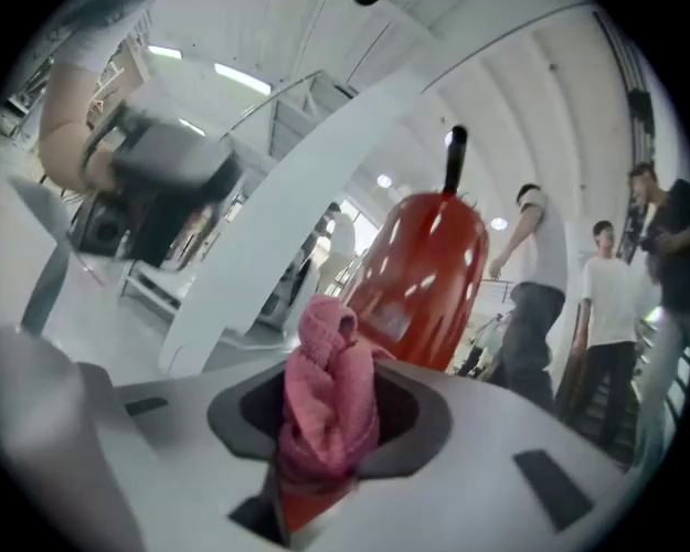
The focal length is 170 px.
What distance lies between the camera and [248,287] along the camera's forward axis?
0.54 metres

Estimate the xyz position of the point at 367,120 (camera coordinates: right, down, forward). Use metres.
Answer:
(0.119, -0.799, 0.669)

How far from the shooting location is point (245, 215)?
20.49 inches

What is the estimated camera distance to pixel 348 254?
2.34m

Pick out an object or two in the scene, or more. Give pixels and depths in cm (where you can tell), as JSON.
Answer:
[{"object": "extinguisher", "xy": [431, 274]}, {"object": "bunched cloth", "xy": [327, 396], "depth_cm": 7.9}]

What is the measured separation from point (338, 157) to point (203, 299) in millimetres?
779

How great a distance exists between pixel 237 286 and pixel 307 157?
0.57 metres

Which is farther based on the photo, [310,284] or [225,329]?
[310,284]

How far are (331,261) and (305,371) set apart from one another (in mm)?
2295

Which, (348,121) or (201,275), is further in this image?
(348,121)

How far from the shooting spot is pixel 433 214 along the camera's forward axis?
0.13 meters

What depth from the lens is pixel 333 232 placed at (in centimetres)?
232.1

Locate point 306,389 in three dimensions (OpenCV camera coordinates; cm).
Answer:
(-2.0, 6.0, 7.7)

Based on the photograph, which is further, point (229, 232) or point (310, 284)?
point (310, 284)

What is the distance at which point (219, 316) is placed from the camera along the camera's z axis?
1.641 ft

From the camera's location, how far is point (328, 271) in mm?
2431

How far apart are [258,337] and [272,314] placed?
16.8 cm

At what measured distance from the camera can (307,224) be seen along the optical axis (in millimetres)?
618
